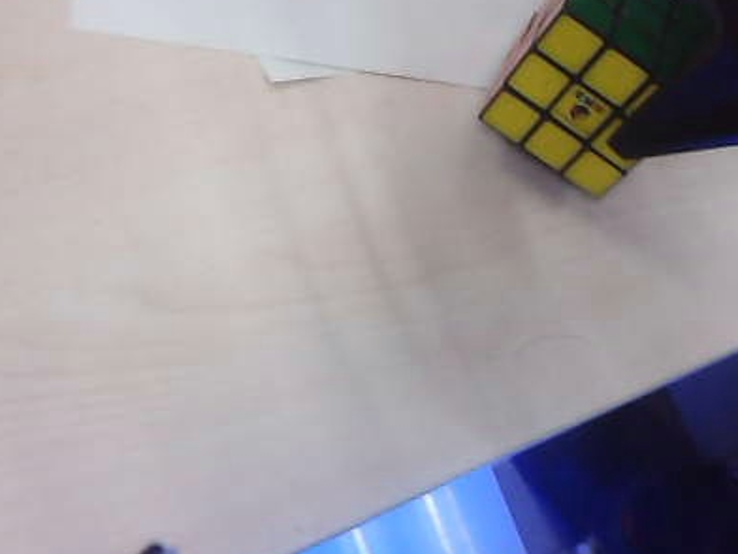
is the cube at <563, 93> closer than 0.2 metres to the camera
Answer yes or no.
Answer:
No
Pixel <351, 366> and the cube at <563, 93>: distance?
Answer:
About 0.123 metres
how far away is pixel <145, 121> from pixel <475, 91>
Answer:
About 0.127 metres
